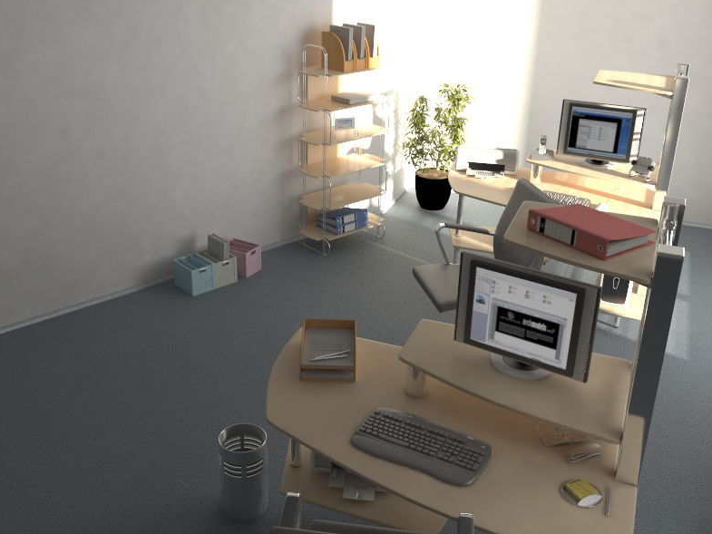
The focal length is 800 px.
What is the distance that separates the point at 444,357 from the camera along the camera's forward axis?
3130mm

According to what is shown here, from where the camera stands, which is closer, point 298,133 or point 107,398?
point 107,398

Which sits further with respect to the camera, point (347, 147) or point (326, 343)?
point (347, 147)

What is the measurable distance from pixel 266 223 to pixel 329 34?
4.90 feet

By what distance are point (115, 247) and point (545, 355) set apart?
334 cm

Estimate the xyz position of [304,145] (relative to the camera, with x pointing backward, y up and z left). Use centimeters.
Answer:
(-617, 94, 40)

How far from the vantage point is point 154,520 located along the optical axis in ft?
11.6

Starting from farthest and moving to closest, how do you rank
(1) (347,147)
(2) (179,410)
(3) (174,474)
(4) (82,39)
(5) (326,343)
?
(1) (347,147) > (4) (82,39) > (2) (179,410) > (3) (174,474) > (5) (326,343)

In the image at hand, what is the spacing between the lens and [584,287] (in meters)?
2.79

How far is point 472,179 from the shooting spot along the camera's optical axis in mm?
5613

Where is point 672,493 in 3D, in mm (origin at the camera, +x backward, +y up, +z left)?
(-3810, -1044, -1457)

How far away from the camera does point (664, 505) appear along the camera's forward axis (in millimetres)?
3735

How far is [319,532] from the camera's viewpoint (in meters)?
2.04

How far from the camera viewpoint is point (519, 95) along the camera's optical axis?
701cm

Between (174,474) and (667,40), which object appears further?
(667,40)

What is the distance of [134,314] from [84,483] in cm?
167

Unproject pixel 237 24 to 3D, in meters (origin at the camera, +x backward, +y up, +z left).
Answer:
(-5.41, 1.65, 0.81)

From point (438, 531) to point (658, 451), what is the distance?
1518mm

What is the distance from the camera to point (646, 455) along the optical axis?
13.3 ft

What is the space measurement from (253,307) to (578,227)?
3095mm

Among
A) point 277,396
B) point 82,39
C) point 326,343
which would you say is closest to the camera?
point 277,396

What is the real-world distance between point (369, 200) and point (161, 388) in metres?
2.97

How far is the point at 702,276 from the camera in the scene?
5982 mm
